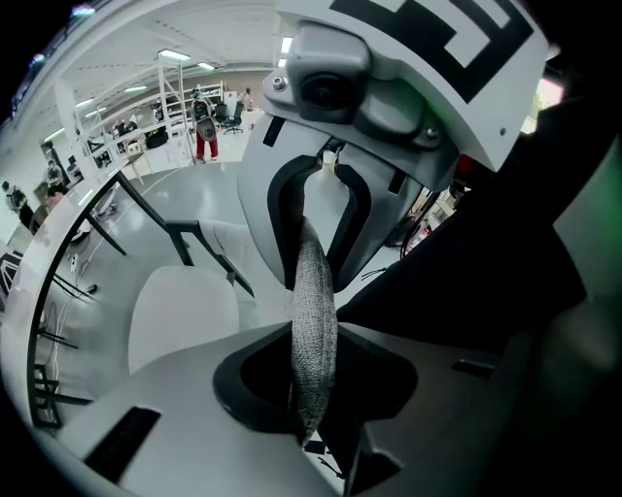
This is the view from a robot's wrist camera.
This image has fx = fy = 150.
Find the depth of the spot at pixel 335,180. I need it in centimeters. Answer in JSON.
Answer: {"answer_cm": 207.9}
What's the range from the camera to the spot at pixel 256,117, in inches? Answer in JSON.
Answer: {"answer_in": 136.9}
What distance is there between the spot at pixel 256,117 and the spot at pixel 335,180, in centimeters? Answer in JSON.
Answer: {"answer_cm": 394.6}
